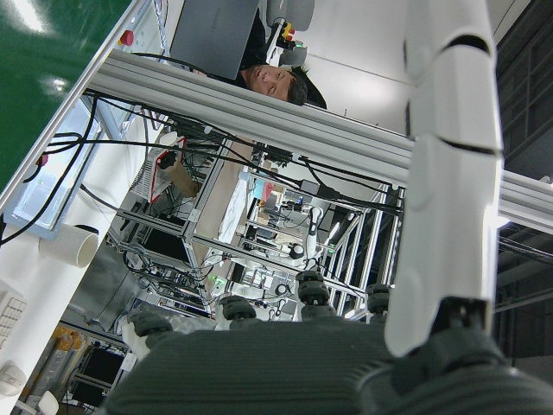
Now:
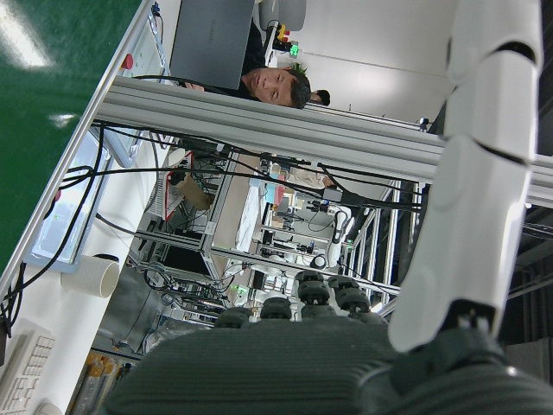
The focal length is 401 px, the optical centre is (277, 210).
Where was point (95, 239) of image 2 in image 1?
[77, 209]
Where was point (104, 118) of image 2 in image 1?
[98, 88]
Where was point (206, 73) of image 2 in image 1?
[206, 61]
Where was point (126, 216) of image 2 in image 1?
[111, 191]
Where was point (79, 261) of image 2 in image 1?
[58, 229]
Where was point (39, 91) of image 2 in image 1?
[38, 50]
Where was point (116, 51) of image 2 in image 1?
[115, 24]
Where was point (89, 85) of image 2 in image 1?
[86, 54]
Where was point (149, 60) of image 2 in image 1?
[150, 39]
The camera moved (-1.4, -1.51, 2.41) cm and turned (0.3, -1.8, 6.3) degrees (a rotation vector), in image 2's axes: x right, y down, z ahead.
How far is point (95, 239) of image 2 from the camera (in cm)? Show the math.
Same point in image 1: (77, 209)
Lens distortion: small
Corrected for the turn = (77, 209) rotated by (-0.3, 1.8, -6.3) degrees = (94, 232)
Parallax in y = 232 - 239 = -7 px, too small to triangulate
Estimated depth: about 96.6 cm
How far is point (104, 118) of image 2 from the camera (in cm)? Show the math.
Same point in image 1: (98, 88)
Lens distortion: small
Corrected for the turn = (98, 88) rotated by (-0.3, 1.8, -6.3) degrees = (101, 111)
Parallax in y = 111 - 118 = -7 px, too small to triangulate
Estimated depth: about 54.6 cm
